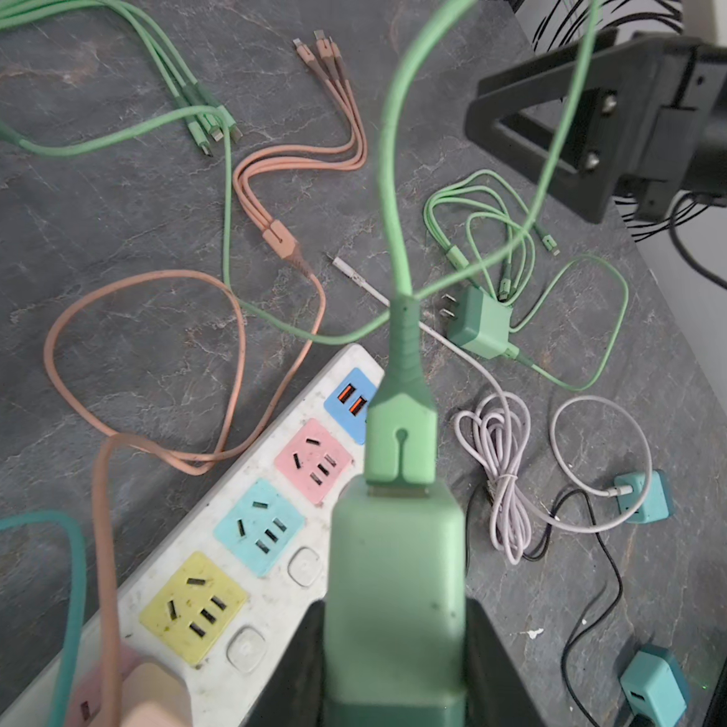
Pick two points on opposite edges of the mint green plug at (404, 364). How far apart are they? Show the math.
True size ~ 3.7 cm
Opposite edges: (398, 486), (408, 296)
Size in pixels = sqrt((408 - 398)**2 + (486 - 296)**2) = 190 px
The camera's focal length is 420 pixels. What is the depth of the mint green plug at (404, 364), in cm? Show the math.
Distance = focal length * true size / size in pixels = 420 * 3.7 / 190 = 8.2 cm
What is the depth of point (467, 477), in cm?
32.2
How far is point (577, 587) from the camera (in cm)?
34.7
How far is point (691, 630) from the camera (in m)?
0.403
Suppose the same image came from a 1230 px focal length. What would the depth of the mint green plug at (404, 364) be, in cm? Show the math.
Distance = focal length * true size / size in pixels = 1230 * 3.7 / 190 = 24.0 cm
